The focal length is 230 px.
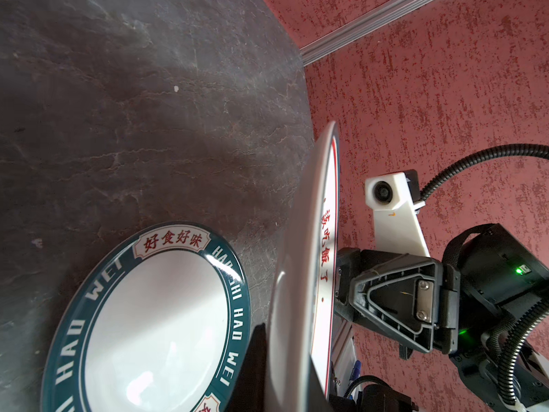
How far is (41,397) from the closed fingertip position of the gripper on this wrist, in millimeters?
130

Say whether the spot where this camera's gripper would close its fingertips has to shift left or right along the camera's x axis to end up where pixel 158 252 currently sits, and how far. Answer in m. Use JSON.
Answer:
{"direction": "left", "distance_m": 0.097}

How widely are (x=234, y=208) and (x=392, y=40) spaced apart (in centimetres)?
62.6

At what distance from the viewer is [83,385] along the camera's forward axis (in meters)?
0.14

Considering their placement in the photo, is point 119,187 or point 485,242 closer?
point 119,187

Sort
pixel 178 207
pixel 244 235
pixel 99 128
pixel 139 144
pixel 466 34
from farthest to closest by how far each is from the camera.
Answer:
pixel 466 34 > pixel 244 235 > pixel 178 207 > pixel 139 144 > pixel 99 128

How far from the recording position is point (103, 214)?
0.573 feet

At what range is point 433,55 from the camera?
0.56m

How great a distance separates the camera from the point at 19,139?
0.467 ft

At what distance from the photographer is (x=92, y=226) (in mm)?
167

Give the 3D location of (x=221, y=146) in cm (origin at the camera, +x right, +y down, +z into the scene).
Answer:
(-6.9, -7.2, 30.4)

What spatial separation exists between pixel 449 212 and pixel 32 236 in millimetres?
705

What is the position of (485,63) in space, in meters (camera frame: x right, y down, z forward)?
(0.475, -0.300, 0.517)

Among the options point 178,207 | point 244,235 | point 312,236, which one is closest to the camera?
point 312,236

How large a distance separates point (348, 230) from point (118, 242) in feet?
1.98

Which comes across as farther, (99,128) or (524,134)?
(524,134)

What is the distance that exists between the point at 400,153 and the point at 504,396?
507mm

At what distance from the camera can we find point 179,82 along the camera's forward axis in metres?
0.26

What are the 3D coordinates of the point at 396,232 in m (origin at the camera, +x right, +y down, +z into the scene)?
(0.114, 0.023, 0.215)

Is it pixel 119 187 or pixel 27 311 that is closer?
pixel 27 311

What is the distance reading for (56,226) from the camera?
15.1 cm

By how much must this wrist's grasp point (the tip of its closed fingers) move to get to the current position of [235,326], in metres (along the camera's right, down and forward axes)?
(-0.042, 0.074, 0.162)

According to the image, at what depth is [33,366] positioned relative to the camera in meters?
0.13

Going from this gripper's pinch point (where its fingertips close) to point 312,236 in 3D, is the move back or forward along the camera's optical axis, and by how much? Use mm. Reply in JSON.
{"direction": "back", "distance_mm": 17}

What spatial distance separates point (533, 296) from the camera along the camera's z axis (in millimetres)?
193

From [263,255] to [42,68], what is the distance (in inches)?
11.19

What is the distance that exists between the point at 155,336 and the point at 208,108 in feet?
0.78
